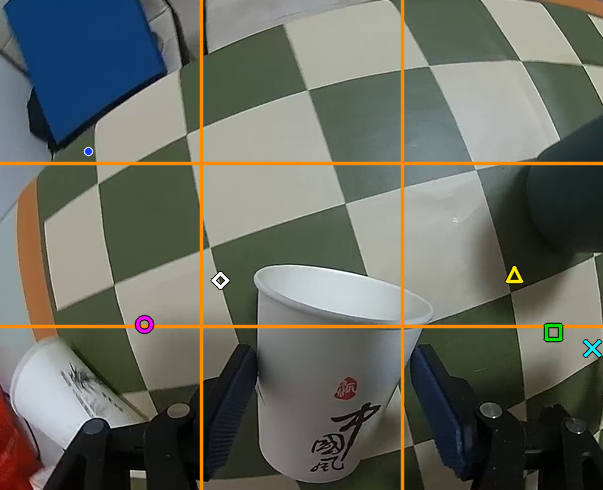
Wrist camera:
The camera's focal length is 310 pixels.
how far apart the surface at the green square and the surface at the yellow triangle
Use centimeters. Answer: 5.2 cm
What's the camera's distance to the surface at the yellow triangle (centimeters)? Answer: 14.8 cm
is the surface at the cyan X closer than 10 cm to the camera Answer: no
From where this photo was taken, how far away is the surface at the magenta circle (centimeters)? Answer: 17.8 cm
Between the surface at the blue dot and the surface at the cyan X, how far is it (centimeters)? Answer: 40.8 cm
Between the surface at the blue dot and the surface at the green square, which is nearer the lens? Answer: the surface at the green square
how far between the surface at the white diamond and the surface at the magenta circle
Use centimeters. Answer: 6.5 cm
